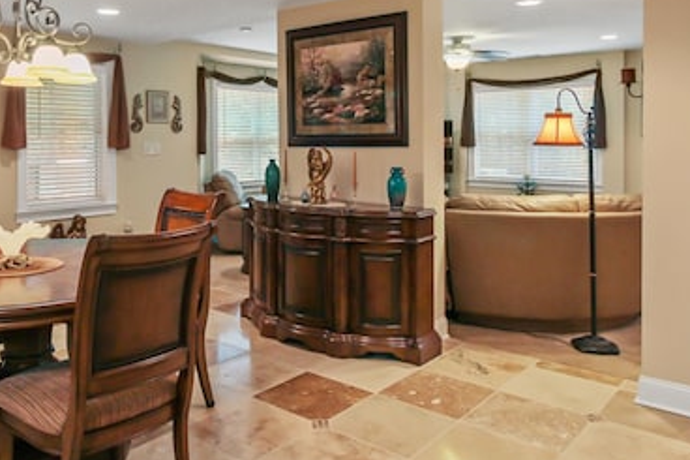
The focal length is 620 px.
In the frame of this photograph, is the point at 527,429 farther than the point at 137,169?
No

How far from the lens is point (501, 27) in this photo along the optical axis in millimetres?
5952

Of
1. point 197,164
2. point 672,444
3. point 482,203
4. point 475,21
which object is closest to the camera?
point 672,444

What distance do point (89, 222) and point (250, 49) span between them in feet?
9.58

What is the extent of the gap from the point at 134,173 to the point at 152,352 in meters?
4.58

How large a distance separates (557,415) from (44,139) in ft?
15.3

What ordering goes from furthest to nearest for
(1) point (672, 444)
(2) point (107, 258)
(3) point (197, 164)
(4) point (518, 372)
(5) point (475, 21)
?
(3) point (197, 164) → (5) point (475, 21) → (4) point (518, 372) → (1) point (672, 444) → (2) point (107, 258)

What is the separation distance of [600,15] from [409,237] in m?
3.06

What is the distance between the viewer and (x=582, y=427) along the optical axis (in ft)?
10.3

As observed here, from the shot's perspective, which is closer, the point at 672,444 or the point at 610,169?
the point at 672,444

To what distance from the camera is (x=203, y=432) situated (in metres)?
2.91

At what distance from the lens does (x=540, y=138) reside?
497 centimetres

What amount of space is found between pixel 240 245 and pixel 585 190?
426 centimetres

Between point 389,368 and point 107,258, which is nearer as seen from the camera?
point 107,258

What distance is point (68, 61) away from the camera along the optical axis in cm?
252

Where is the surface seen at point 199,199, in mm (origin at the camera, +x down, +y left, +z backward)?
(-163, 788, -3292)

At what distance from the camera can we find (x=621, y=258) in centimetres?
457

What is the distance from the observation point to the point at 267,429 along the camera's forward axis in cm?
299

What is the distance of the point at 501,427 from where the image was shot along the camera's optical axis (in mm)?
3104

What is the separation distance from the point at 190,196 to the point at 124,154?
3.11 m

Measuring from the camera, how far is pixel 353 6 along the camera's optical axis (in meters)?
4.18

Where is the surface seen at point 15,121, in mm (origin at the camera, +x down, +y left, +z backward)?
(-932, 2850, -5023)

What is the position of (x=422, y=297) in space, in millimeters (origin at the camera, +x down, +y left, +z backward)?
(393, -450, -3912)
